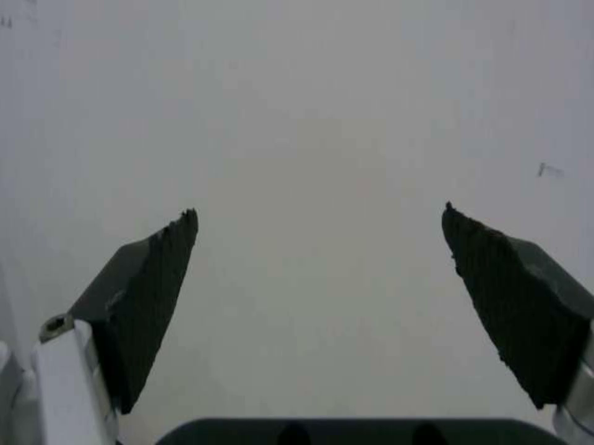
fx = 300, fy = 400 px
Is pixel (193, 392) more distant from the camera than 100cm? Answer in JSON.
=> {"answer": false}
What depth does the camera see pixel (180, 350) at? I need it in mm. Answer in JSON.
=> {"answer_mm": 593}
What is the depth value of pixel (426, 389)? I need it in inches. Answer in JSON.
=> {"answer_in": 17.7}
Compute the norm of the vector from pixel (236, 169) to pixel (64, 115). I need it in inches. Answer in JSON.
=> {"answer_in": 15.0}
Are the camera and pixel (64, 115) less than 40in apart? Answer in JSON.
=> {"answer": true}
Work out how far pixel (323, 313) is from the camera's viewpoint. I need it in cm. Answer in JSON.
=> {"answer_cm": 48.3}
